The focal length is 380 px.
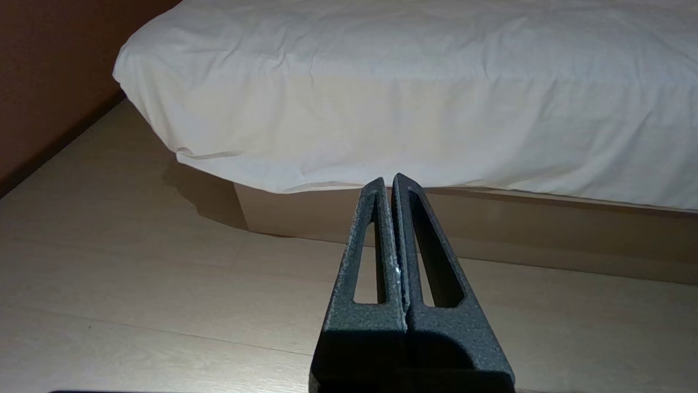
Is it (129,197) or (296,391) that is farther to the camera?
(129,197)

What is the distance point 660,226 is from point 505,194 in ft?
1.223

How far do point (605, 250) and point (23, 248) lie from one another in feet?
4.928

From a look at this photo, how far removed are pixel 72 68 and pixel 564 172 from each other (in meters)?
1.608

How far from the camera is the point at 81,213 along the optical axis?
1121 millimetres

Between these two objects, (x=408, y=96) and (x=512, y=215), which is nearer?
(x=408, y=96)

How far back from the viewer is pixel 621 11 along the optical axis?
0.696m

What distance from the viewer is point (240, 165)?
30.69 inches

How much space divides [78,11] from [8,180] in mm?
651

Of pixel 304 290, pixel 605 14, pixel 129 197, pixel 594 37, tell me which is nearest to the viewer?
pixel 594 37

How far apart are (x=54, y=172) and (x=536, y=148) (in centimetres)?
144.1

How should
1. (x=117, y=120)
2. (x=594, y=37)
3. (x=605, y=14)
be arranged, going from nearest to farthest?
(x=594, y=37), (x=605, y=14), (x=117, y=120)

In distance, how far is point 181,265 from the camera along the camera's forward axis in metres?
0.980

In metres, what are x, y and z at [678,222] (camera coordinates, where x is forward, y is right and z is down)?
(0.769, 0.692, 0.055)

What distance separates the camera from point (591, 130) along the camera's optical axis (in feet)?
1.990

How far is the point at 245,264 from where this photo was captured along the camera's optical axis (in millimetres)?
977

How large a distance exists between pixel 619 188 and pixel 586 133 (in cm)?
13.6

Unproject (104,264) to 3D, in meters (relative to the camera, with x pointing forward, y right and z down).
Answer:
(0.989, -0.644, 0.178)

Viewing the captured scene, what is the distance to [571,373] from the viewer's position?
75.4cm

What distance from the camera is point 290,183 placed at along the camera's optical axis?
0.770 metres

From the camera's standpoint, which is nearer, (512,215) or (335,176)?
(335,176)

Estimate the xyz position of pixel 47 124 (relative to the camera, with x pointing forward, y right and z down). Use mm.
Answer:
(1298, -1031, -244)

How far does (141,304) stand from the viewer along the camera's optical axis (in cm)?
90.2
